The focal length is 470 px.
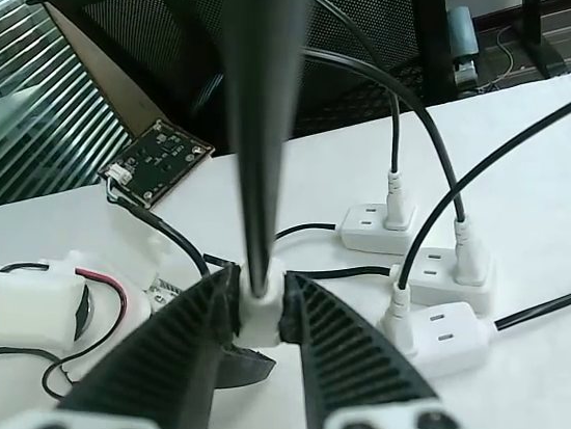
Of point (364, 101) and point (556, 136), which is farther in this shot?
point (364, 101)

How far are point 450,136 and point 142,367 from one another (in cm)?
34.4

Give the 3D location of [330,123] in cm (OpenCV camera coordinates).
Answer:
(6.8, -13.7, 70.3)

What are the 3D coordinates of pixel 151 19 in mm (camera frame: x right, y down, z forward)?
(-197, -286, 686)

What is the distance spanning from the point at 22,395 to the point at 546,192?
1.250 ft

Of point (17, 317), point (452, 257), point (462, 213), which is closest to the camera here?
point (17, 317)

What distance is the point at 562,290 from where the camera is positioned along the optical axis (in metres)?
0.25

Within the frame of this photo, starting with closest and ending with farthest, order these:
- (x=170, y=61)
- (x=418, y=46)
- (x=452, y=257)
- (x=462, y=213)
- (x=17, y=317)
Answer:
1. (x=17, y=317)
2. (x=462, y=213)
3. (x=452, y=257)
4. (x=418, y=46)
5. (x=170, y=61)

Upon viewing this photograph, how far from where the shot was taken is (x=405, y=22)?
60.7 centimetres

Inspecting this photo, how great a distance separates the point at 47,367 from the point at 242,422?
0.17 metres

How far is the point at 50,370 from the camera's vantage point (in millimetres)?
336

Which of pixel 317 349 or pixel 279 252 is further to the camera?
pixel 279 252

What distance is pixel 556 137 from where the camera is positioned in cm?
33.8

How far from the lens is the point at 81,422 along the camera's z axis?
74 mm

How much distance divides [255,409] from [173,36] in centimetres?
61.3

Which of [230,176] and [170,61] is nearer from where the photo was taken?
[230,176]

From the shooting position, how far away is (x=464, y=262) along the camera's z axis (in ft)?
0.80

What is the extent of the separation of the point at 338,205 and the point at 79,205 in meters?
0.31

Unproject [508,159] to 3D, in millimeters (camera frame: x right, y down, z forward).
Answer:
(159, -39, 338)

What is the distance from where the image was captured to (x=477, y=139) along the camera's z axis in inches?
14.39

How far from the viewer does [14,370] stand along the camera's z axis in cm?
35.2

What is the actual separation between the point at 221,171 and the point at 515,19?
1883 millimetres

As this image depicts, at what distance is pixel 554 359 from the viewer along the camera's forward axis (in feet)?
0.74
